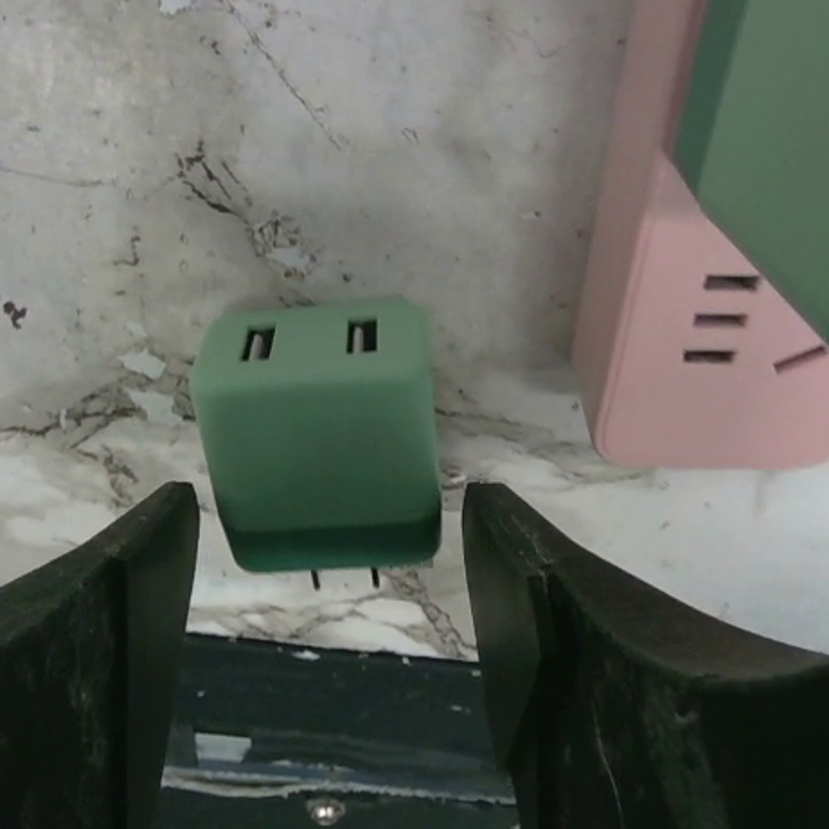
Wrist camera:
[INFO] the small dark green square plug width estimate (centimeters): 3.9
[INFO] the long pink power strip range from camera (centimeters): 12.2
